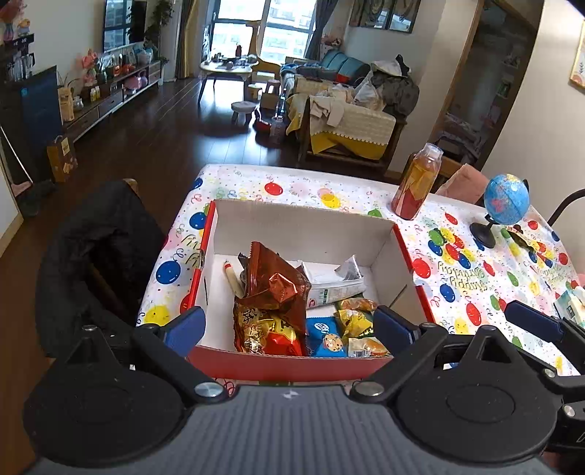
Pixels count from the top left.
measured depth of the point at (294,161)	222.1 cm
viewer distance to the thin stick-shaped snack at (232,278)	39.6 cm
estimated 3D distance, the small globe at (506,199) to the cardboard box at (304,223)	53.1 cm
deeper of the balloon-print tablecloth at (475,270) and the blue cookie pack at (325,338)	the balloon-print tablecloth
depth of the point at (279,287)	27.1 cm
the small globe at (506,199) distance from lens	51.1 cm
